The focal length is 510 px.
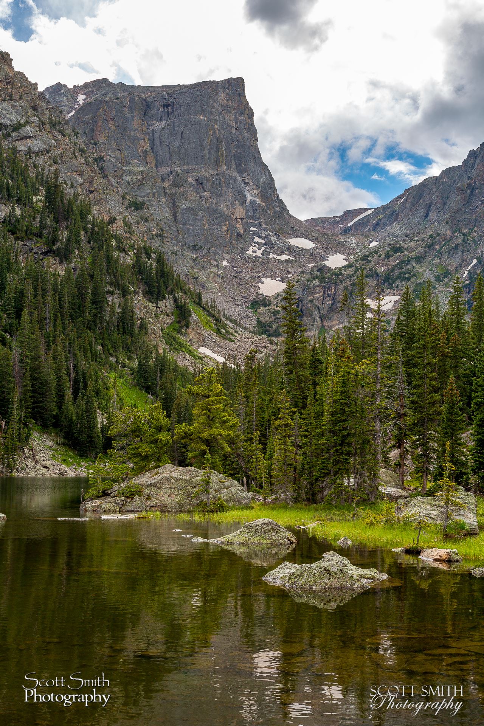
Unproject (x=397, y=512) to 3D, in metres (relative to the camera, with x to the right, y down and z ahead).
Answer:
(12.37, 11.83, 40.81)

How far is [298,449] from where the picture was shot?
189 ft

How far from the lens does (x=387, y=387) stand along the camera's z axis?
166 feet

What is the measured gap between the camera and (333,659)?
1264cm

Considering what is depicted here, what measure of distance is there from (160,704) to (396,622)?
8.86m

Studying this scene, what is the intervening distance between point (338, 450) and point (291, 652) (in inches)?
1472

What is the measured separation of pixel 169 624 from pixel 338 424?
119ft

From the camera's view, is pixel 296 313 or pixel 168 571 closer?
pixel 168 571

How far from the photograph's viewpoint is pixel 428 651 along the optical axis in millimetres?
13336

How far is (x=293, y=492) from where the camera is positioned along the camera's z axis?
2285 inches

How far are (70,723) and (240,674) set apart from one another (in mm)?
3962

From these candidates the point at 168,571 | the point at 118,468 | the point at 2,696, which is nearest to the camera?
the point at 2,696

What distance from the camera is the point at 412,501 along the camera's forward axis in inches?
1574

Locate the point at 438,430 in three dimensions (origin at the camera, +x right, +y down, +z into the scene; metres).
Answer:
(18.41, 6.28, 48.16)

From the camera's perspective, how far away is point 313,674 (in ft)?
38.5

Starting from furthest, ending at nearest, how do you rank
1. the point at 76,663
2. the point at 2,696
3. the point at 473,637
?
the point at 473,637
the point at 76,663
the point at 2,696

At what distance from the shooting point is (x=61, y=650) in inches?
496

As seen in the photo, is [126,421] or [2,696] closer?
[2,696]

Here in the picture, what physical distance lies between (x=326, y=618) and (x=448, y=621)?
378 centimetres

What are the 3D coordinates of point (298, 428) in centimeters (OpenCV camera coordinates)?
(644, 738, 5822)

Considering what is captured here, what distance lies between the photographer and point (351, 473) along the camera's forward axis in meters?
51.0

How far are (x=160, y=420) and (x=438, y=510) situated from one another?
42635mm
